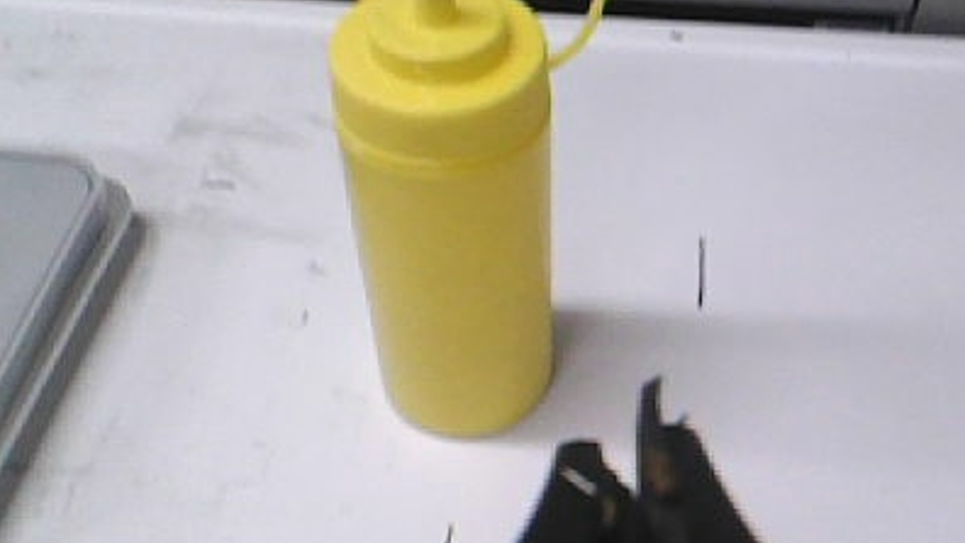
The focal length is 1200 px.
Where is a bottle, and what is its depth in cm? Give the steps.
Pixel: (439, 59)
Edges: (335, 97), (550, 129)
Span in pixels = √((550 − 335)² + (129 − 97)²) = 217 px
Real span ≈ 5.9 cm
Distance from the camera = focal length × real span ÷ span in pixels = 1200 × 5.9 ÷ 217 = 32.6 cm
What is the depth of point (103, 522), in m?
0.40
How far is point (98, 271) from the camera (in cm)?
45.3
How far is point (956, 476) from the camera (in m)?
0.42
